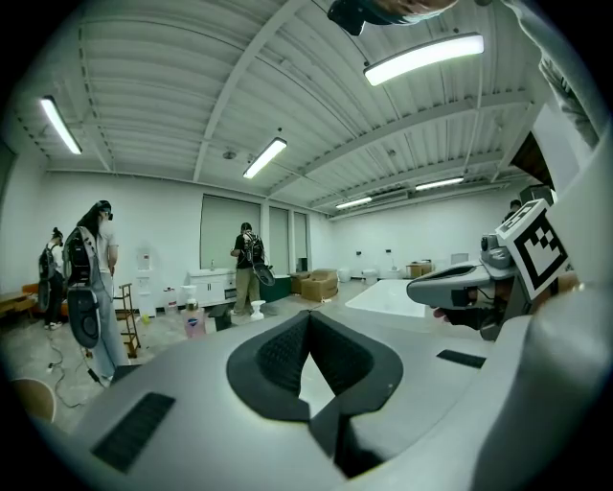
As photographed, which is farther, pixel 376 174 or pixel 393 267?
pixel 393 267

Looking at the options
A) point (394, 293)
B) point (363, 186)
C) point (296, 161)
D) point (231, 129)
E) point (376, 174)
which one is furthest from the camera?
point (363, 186)

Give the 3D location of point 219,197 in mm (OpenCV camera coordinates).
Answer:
(-2162, -1098, 3199)

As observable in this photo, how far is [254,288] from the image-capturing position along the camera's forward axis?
2.563 m

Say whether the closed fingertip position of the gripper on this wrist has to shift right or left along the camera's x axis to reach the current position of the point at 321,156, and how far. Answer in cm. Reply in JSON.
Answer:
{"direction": "right", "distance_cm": 26.3}

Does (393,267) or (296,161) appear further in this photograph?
(393,267)

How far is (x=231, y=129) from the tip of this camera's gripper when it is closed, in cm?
253.6

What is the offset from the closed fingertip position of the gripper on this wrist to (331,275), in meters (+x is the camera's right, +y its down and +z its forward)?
(0.608, 0.805, 3.428)

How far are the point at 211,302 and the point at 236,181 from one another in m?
2.794

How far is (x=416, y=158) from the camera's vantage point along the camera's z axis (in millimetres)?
2386

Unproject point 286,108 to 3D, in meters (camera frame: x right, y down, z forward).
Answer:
(-0.257, -1.678, 1.448)

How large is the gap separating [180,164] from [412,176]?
503.0 centimetres

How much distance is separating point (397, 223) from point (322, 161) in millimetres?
3497

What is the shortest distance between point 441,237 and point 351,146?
3.868 m

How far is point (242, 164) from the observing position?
2.590 meters

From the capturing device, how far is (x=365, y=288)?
4100mm

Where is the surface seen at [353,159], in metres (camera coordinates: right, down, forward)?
(0.944, -1.655, 2.639)

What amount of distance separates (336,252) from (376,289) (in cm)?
410.5

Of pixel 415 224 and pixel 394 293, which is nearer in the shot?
pixel 394 293

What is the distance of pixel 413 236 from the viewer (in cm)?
407.0

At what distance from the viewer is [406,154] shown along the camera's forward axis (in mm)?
2322

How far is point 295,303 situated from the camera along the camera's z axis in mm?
3123

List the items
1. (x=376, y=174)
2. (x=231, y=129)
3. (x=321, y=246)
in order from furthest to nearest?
(x=321, y=246)
(x=376, y=174)
(x=231, y=129)

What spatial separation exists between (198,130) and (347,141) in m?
2.332

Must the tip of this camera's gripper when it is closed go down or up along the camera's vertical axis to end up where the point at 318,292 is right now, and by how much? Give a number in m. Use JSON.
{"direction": "down", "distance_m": 1.096}

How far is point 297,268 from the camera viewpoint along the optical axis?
4949mm

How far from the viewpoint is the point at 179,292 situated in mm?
2283
